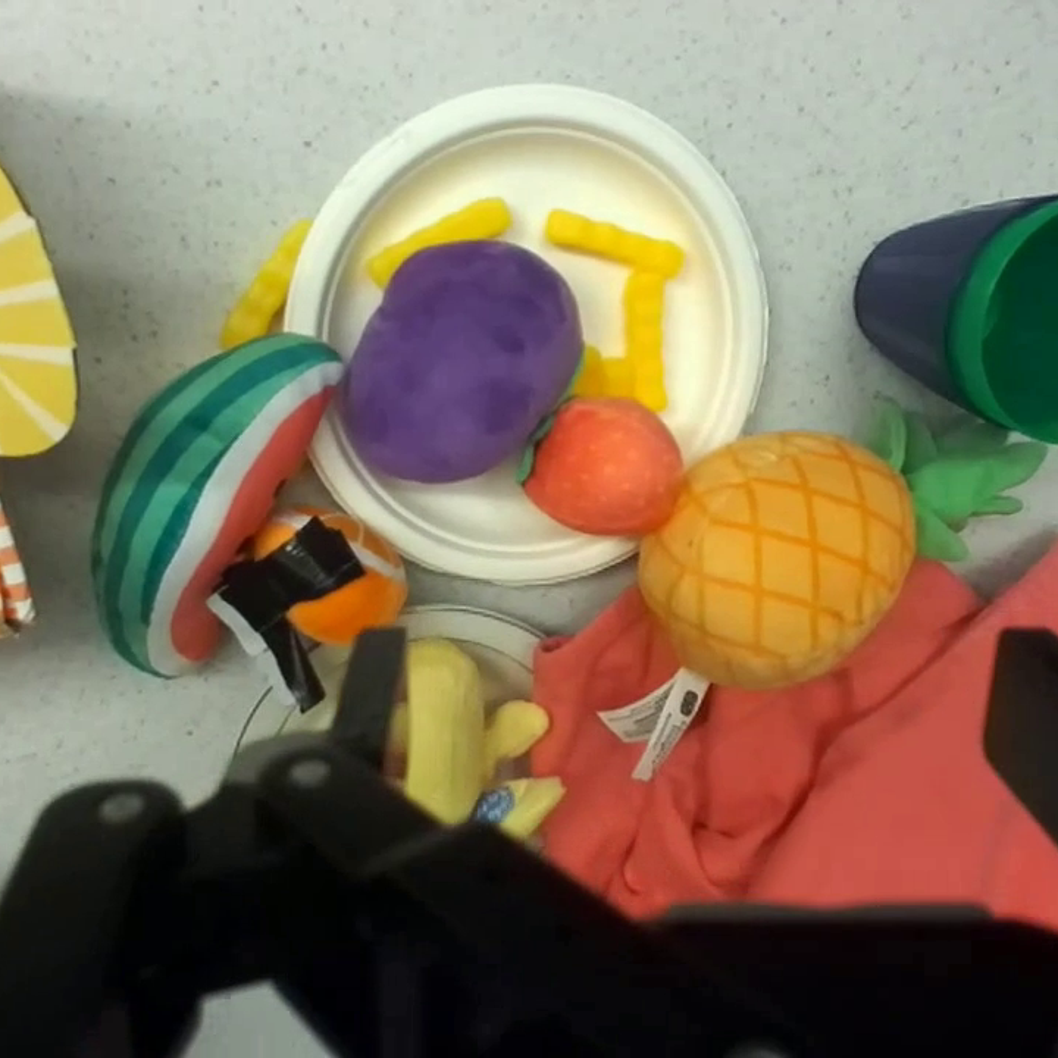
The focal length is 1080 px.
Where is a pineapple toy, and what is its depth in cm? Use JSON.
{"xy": [807, 519], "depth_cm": 35.0}
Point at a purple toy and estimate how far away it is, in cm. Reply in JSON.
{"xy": [468, 354], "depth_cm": 32.6}
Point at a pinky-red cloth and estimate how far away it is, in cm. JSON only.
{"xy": [826, 803], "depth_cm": 40.4}
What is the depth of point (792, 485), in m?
0.35
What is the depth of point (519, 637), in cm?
40.7
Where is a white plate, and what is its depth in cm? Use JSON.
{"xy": [540, 144], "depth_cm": 36.4}
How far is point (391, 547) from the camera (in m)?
0.39
